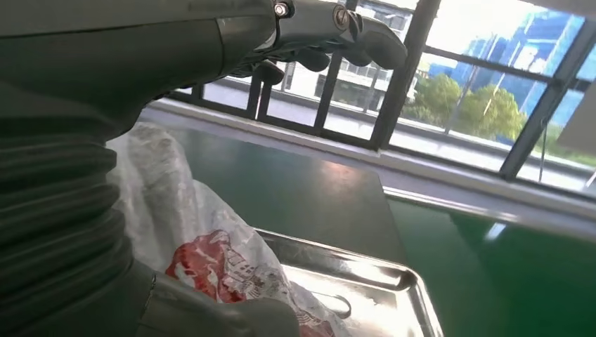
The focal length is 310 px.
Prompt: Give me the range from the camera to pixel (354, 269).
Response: The depth is 0.9 feet.

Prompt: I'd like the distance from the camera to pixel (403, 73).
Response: Close to 9.2 feet.

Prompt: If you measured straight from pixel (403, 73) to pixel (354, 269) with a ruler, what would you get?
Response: About 9.5 feet apart.

